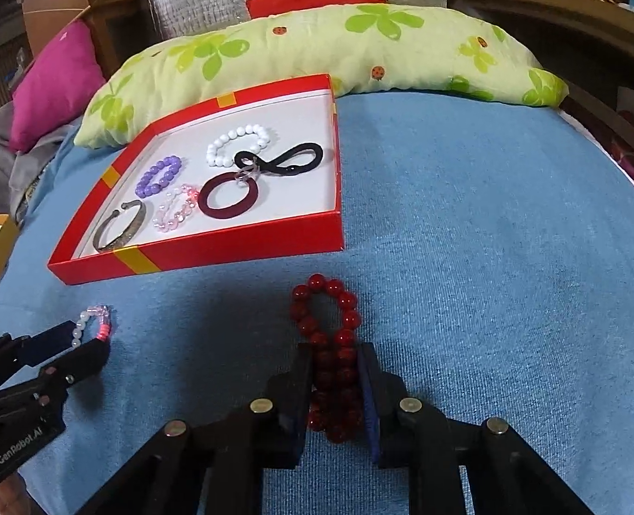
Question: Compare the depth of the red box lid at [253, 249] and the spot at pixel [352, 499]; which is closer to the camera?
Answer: The spot at pixel [352, 499]

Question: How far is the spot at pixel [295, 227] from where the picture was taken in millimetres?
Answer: 147 millimeters

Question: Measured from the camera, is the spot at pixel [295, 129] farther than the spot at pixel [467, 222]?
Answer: Yes

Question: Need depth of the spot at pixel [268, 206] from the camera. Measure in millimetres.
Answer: 194 millimeters

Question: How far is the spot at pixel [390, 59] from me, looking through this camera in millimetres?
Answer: 282 millimeters

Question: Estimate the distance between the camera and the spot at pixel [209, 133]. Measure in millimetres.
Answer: 302 millimeters

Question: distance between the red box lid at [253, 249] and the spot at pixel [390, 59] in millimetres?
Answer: 297 millimeters

